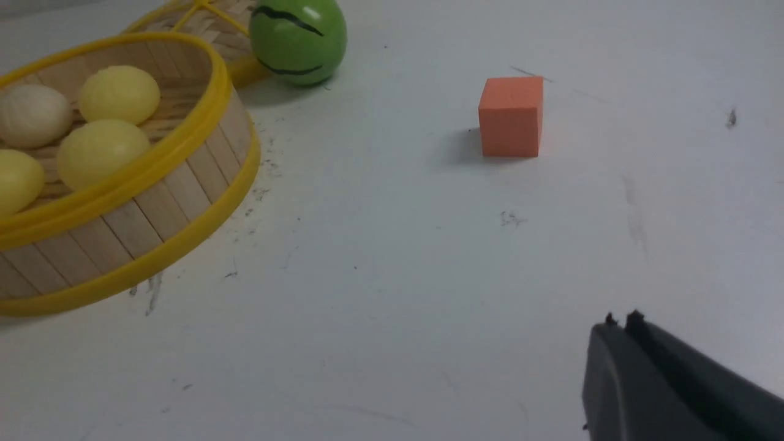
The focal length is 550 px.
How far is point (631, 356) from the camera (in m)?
0.095
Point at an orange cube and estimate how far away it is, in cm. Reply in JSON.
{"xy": [512, 95], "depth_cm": 32.3}
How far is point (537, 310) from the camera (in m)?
0.259
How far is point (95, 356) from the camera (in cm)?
29.5
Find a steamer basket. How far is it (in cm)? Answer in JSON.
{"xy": [96, 237], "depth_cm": 30.1}
